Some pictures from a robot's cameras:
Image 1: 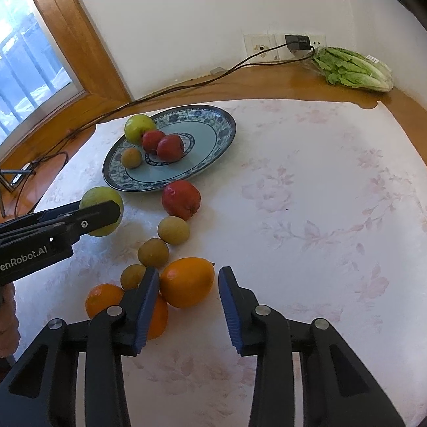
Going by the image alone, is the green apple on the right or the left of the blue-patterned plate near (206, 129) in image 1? Left.
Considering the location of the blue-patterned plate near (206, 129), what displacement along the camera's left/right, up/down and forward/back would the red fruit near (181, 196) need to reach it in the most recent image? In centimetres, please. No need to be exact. 3 centimetres right, then 10 centimetres up, then 8 centimetres forward.
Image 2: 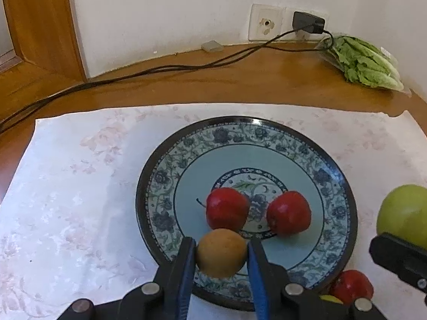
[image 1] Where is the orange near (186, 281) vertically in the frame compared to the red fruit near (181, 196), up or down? Down.
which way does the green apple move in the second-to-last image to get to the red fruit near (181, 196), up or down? Down.
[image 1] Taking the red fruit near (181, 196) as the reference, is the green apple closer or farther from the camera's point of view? Farther.
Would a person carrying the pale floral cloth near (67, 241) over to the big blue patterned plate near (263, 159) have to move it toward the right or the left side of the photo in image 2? Right.
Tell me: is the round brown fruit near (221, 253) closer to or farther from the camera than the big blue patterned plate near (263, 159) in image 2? Closer.
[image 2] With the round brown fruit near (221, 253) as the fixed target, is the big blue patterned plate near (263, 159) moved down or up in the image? Down.
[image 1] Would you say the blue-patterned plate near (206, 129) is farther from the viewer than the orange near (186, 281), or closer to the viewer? Farther.
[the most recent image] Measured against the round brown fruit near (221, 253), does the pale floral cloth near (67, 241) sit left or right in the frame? Left.
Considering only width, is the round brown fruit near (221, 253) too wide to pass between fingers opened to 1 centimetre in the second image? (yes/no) Yes.
